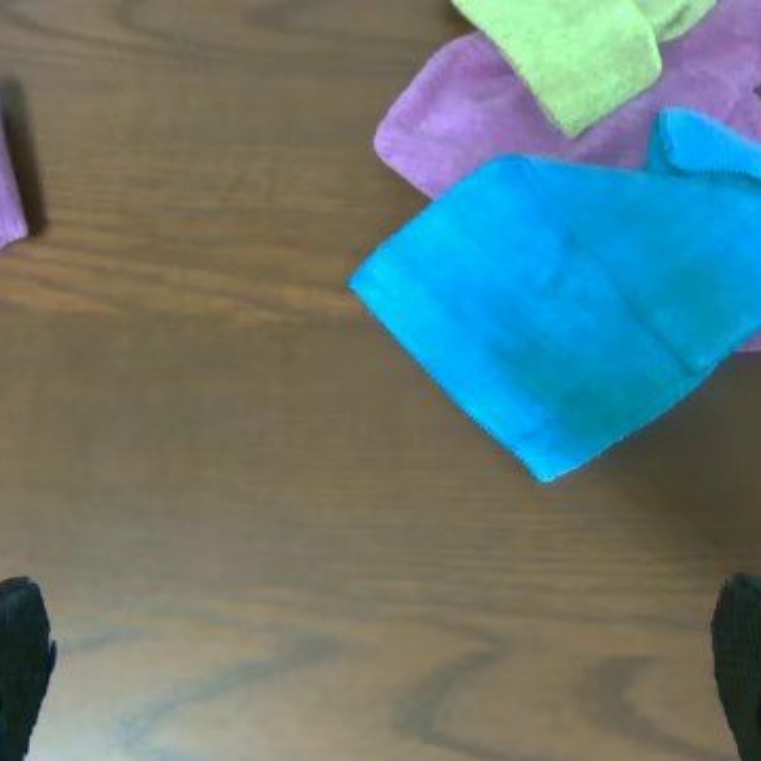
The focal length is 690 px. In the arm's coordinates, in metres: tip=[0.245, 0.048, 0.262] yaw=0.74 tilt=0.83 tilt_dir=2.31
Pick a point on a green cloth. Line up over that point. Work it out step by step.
Green cloth: pixel (576, 43)
Going straight down, the gripper lands at: (370, 655)
Offset right in the image ≈ 0.125 m
Offset up in the image ≈ 0.357 m
Image right, in the arm's axes = (cos(yaw), sin(yaw)) = (cos(0.74), sin(0.74)) = (0.738, 0.674)
Image up, in the arm's axes = (-sin(yaw), cos(yaw)) = (-0.674, 0.738)
Move = offset right · image right + offset up · image up = 0.125 · (0.738, 0.674) + 0.357 · (-0.674, 0.738) = (-0.148, 0.348) m
Goal = tip + move = (0.245, 0.048) + (-0.148, 0.348) = (0.097, 0.396) m
Length of the move = √((-0.148)² + 0.348²) = 0.378 m
Lined up before the move (within 0.02 m)? 0.378 ≥ 0.02, so no
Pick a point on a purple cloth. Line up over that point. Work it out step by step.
Purple cloth: pixel (463, 119)
Going straight down, the gripper lands at: (370, 655)
Offset right in the image ≈ 0.058 m
Offset up in the image ≈ 0.323 m
Image right, in the arm's axes = (cos(yaw), sin(yaw)) = (cos(0.74), sin(0.74)) = (0.738, 0.674)
Image up, in the arm's axes = (-sin(yaw), cos(yaw)) = (-0.674, 0.738)
Move = offset right · image right + offset up · image up = 0.058 · (0.738, 0.674) + 0.323 · (-0.674, 0.738) = (-0.175, 0.277) m
Goal = tip + move = (0.245, 0.048) + (-0.175, 0.277) = (0.070, 0.325) m
Length of the move = √((-0.175)² + 0.277²) = 0.328 m
Lined up before the move (within 0.02 m)? 0.328 ≥ 0.02, so no
